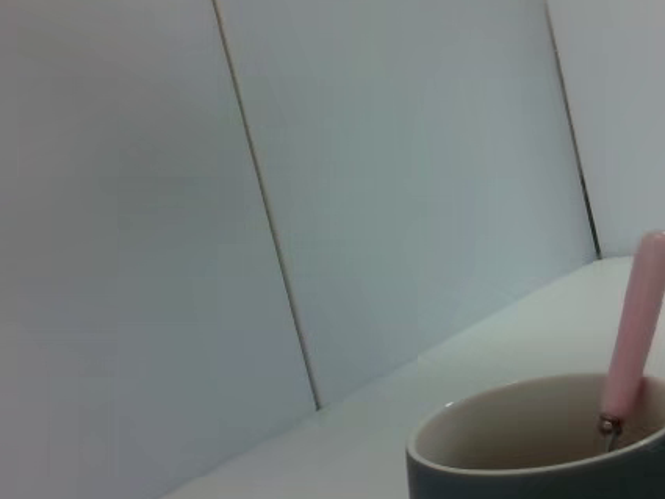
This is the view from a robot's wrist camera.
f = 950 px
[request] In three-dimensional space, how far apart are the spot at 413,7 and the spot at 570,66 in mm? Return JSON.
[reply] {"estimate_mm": 230}
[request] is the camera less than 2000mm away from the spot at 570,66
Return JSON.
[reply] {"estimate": true}
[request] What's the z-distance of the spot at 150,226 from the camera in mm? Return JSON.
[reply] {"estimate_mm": 570}
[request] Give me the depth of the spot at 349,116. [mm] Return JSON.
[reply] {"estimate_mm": 697}
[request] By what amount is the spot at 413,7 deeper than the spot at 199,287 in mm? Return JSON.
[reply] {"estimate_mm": 160}
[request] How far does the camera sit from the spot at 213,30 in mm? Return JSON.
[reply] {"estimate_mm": 610}
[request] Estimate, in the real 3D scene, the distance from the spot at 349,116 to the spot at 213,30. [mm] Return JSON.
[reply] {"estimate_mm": 131}
